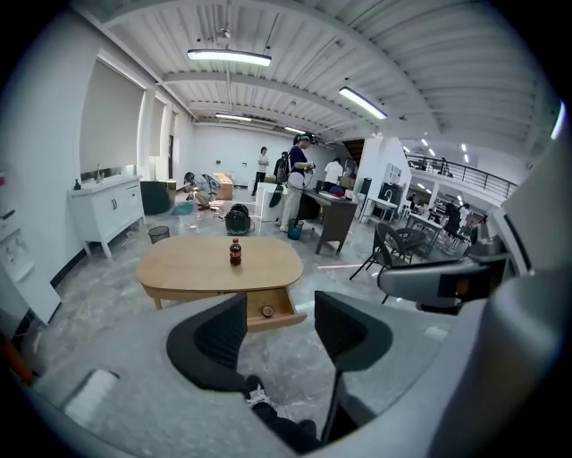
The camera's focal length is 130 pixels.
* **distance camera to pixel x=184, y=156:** 3.835 m
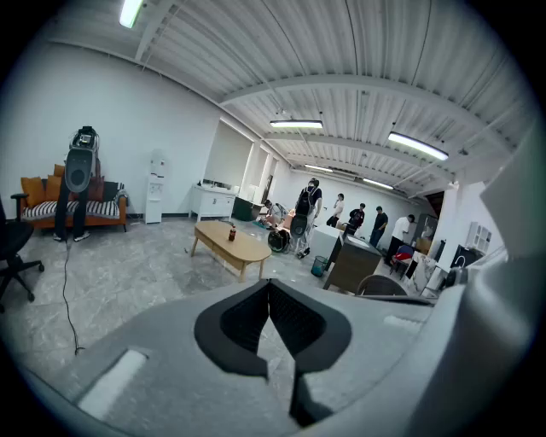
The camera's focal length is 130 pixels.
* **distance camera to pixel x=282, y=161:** 5.835 m
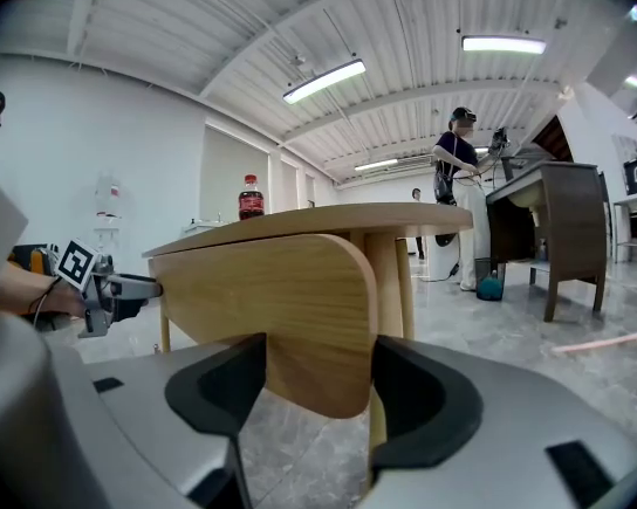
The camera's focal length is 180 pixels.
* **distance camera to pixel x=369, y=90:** 2.207 m
